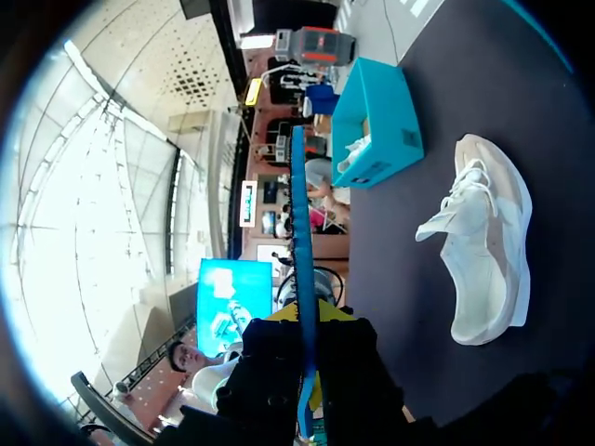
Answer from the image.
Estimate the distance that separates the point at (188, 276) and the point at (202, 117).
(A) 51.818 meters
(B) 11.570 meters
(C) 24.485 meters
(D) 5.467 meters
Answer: D
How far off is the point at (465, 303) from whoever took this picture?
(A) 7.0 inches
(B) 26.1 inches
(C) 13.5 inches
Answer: A
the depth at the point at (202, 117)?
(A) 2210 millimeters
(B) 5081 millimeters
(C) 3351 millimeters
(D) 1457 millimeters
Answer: B
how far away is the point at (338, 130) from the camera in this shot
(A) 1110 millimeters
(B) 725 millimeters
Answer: B
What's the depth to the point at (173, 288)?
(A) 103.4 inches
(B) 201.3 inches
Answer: B
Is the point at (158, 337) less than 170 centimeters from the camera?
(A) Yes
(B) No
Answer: B
